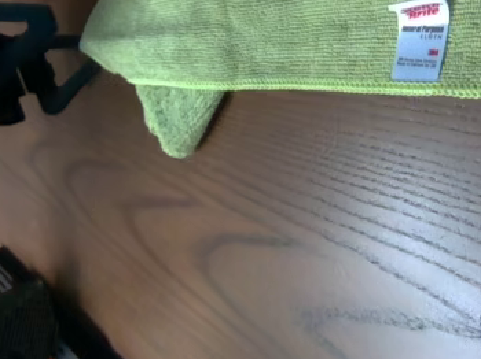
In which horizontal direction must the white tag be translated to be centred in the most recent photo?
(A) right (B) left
(B)
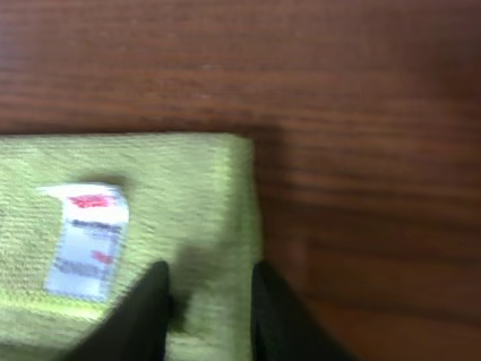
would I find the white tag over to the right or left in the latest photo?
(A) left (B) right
(A)
